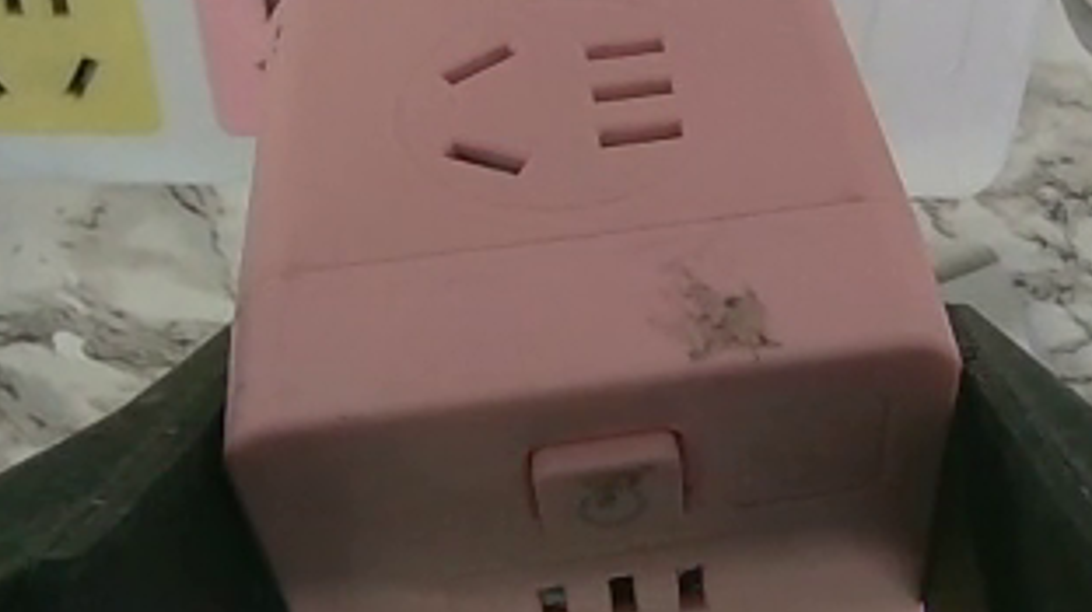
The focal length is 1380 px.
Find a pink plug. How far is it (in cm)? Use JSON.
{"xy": [593, 347], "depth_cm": 10.6}
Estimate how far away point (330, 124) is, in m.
0.127
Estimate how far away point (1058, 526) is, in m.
0.089
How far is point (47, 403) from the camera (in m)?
0.281
